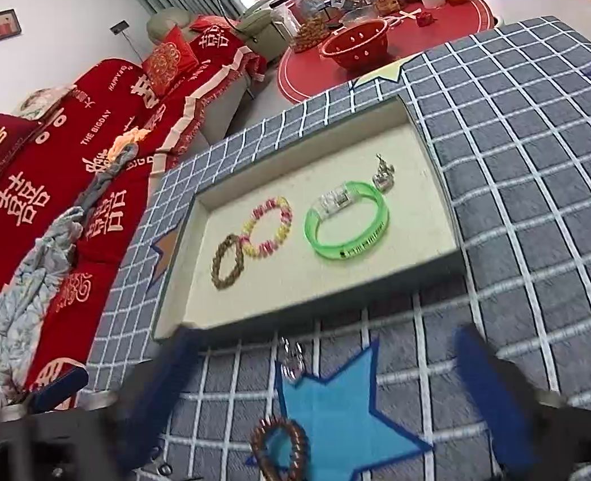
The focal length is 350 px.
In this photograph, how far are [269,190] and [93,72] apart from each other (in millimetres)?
2198

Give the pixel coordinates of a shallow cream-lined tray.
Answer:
[423, 165]

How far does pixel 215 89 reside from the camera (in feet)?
5.641

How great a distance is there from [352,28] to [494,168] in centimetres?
74.2

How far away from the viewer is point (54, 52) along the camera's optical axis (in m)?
1.766

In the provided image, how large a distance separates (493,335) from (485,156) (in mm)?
162

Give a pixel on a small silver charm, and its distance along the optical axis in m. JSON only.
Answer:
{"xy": [384, 175], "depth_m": 0.311}

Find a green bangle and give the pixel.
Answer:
[346,220]

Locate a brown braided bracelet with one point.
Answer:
(226, 262)

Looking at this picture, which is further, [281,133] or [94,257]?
[94,257]

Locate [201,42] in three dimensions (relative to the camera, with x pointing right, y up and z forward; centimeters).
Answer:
(-63.7, 128.2, 195.7)

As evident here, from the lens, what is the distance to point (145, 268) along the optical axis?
0.491 metres

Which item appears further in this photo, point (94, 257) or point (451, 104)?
point (94, 257)

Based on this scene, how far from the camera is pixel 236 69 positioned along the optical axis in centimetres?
196.9

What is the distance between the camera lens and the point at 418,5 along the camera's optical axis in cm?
87.6

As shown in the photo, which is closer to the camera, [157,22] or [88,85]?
[88,85]

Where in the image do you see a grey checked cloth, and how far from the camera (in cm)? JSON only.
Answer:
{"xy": [588, 210], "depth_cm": 18.2}

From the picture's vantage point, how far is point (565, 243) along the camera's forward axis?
0.601ft

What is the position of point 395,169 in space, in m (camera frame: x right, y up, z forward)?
(0.094, 0.067, 0.315)

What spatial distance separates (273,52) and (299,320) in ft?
8.263

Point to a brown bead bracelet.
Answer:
(281, 457)

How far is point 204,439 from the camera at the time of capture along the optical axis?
0.255 metres

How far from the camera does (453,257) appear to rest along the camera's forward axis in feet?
0.658
